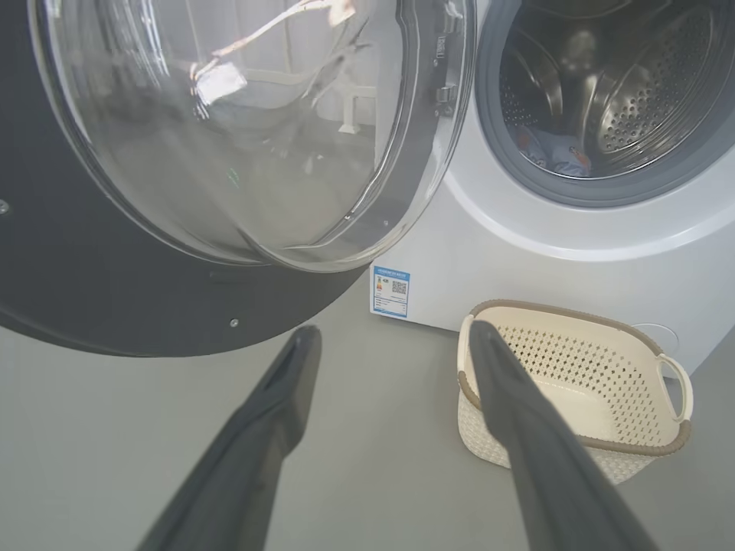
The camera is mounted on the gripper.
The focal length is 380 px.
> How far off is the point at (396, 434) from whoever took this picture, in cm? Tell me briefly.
Estimated at 51.5 cm.
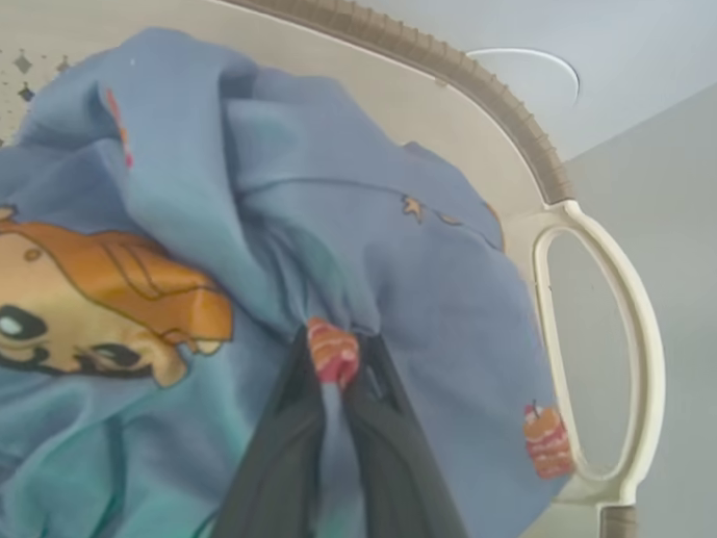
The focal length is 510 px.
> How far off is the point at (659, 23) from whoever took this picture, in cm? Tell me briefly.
Estimated at 20.2 cm.
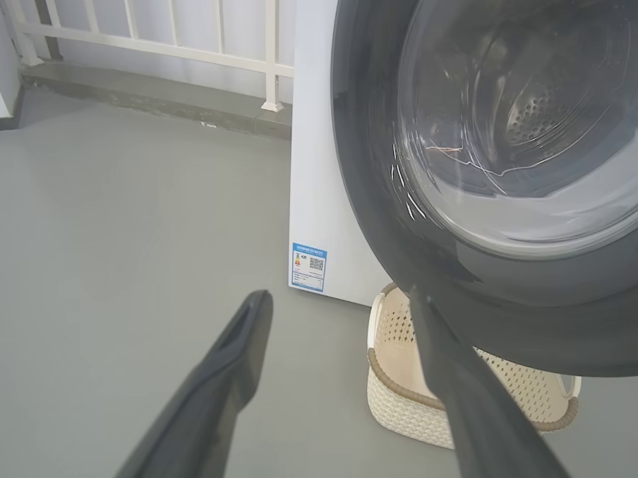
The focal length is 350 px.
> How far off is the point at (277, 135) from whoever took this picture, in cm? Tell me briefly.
Estimated at 126.4 cm.
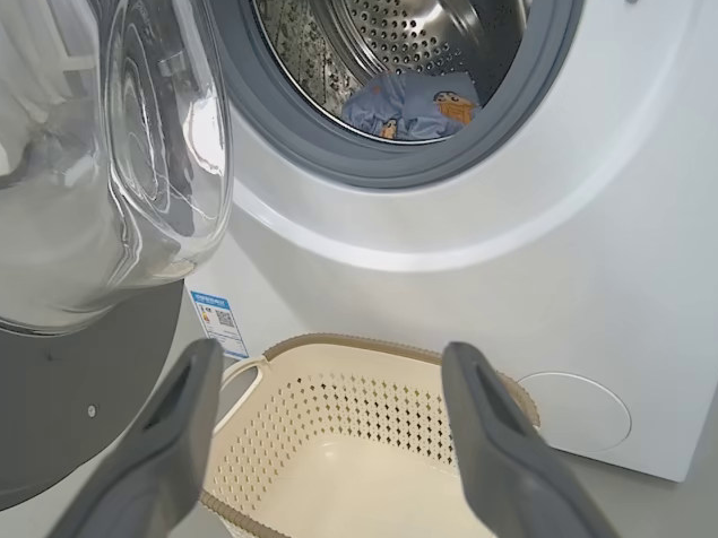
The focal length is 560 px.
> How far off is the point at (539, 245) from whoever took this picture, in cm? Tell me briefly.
Estimated at 42.2 cm.
